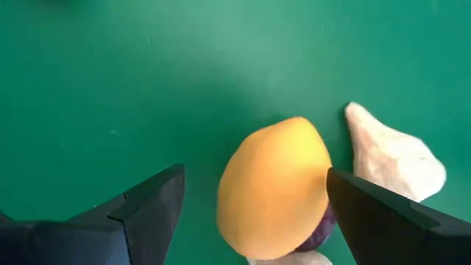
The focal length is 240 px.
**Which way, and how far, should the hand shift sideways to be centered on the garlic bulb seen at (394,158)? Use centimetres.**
right 7

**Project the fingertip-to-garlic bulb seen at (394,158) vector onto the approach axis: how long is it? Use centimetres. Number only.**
2

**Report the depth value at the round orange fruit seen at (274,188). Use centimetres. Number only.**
11

